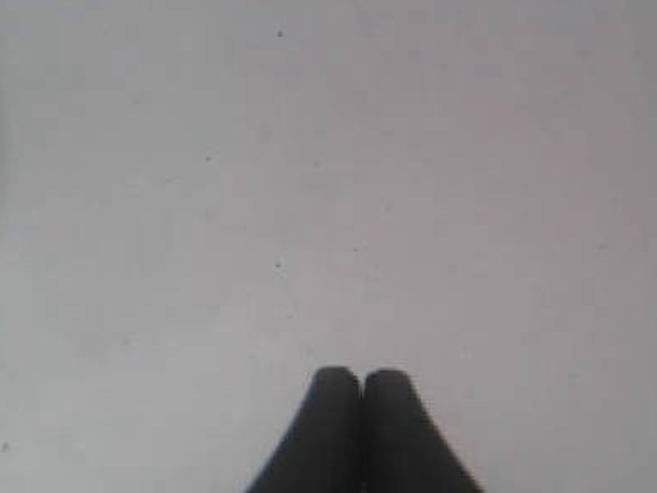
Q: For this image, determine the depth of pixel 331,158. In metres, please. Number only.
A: 0.280
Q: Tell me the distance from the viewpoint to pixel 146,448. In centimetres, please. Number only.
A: 30.2
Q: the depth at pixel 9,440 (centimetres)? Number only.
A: 30.6
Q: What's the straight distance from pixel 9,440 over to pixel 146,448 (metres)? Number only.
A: 0.050
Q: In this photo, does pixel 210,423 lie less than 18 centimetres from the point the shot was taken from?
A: no
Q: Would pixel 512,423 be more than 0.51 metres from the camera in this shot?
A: no
